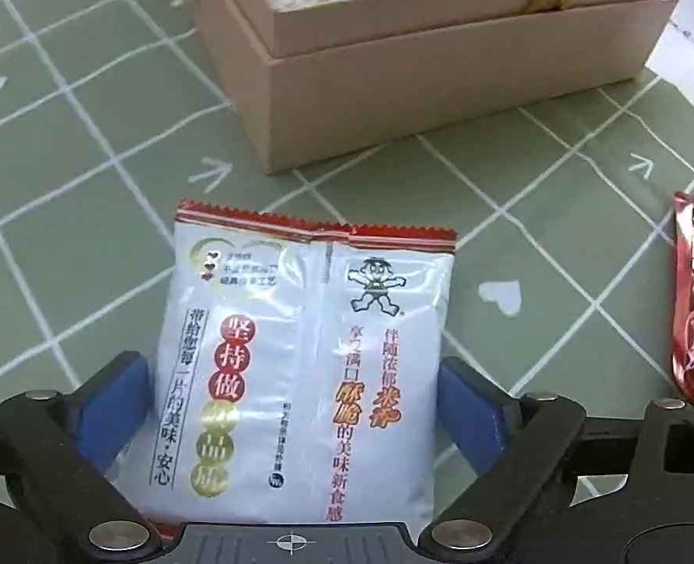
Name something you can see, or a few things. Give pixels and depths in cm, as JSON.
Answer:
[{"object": "pink box", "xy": [444, 86], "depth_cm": 19.9}, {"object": "white snack packet", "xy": [300, 374], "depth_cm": 14.3}]

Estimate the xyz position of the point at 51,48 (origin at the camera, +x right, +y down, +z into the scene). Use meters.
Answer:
(-0.131, -0.103, 0.221)

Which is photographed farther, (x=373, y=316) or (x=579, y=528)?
(x=373, y=316)

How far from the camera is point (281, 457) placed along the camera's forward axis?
136 millimetres

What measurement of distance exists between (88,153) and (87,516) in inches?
6.55

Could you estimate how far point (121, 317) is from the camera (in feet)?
0.558

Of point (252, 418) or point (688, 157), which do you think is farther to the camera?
point (688, 157)

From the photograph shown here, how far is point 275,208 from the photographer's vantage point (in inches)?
7.70

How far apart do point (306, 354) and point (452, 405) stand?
0.038 m

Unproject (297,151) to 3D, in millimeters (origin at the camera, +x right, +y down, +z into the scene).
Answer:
(-17, -45, 196)

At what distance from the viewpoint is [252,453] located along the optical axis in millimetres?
135

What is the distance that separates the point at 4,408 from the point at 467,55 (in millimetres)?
176

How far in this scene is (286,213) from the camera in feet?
0.641

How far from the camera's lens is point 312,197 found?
200mm

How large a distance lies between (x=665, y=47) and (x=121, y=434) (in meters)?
0.332

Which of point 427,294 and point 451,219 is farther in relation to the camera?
point 451,219

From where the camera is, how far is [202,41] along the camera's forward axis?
231mm

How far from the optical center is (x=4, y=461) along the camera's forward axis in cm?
7.9
